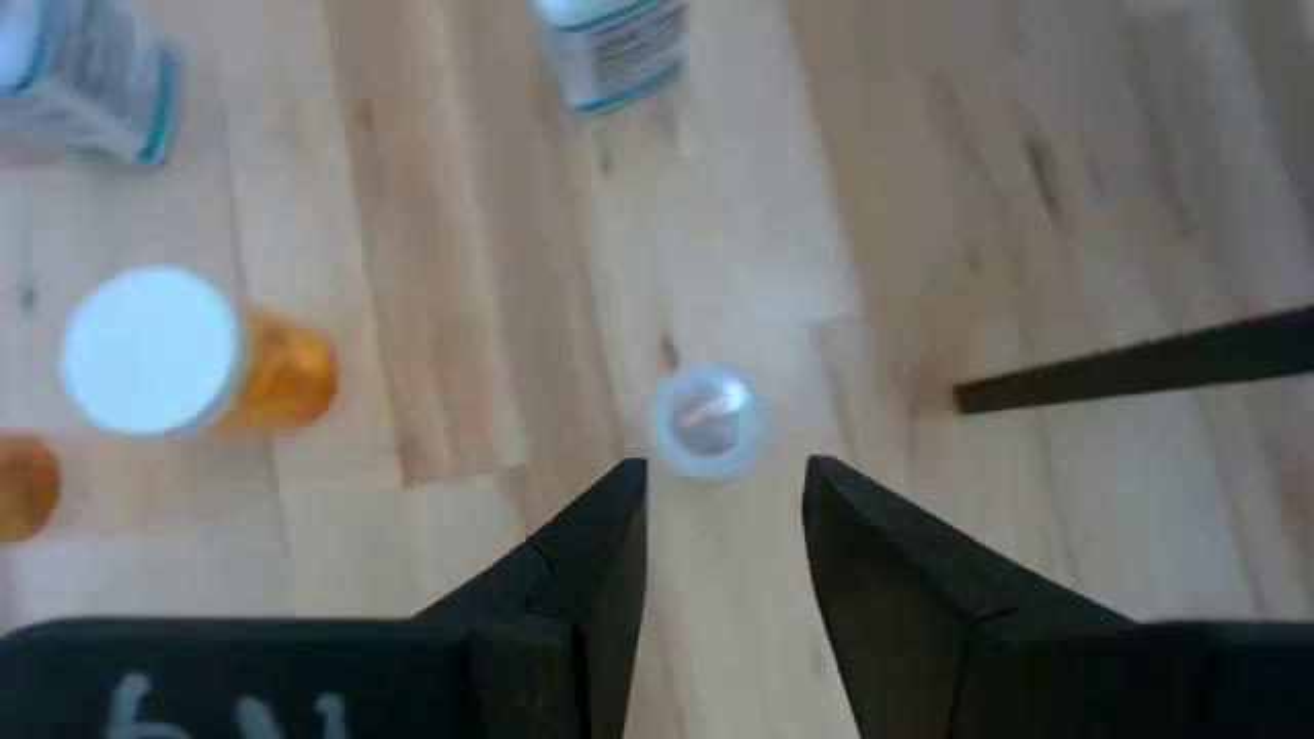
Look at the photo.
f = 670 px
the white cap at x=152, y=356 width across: 0.046 metres
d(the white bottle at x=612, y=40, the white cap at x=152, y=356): 0.158 metres
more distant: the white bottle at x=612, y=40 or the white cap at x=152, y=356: The white bottle
